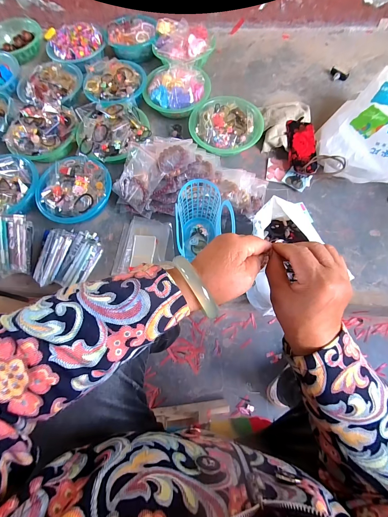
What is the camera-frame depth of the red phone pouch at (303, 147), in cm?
80.3
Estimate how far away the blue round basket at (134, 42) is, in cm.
99.1
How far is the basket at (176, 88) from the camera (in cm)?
87.6
